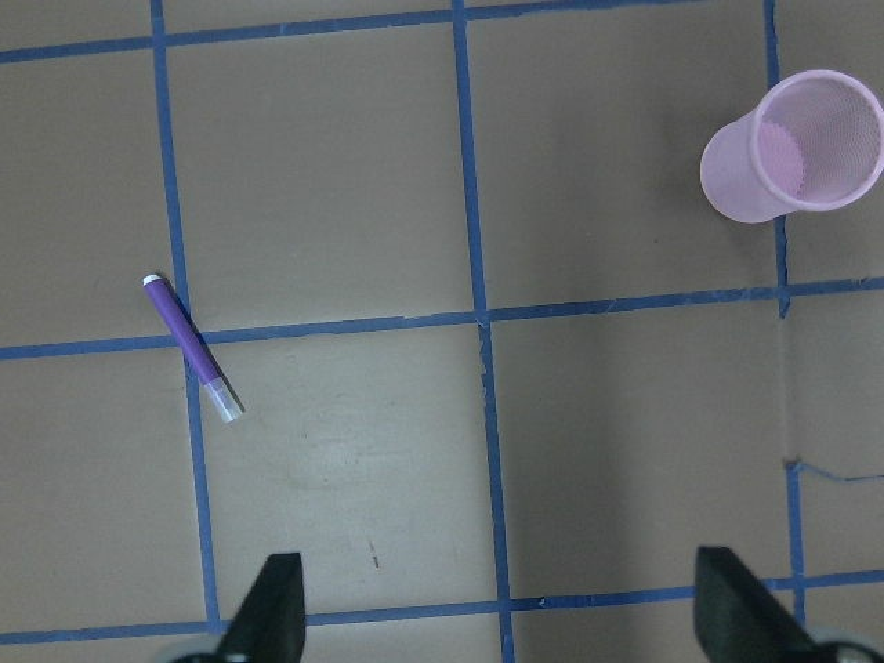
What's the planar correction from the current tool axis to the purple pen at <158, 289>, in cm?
left: 24.8cm and up: 5.3cm
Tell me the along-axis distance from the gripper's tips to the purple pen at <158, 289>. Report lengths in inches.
approx. 14.4in
